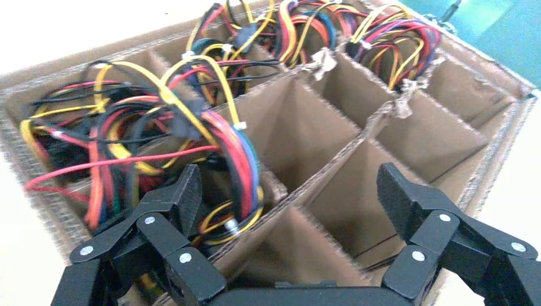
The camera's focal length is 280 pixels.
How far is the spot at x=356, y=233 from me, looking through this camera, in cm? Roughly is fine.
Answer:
roughly 28 cm
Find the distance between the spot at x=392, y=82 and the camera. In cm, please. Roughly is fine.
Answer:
roughly 29 cm
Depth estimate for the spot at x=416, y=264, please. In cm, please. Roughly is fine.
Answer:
roughly 8 cm
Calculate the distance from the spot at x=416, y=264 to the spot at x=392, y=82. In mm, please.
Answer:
roughly 253 mm
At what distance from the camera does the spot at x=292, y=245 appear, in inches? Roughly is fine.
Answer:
roughly 7 in
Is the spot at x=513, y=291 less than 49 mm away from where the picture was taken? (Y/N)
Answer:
N
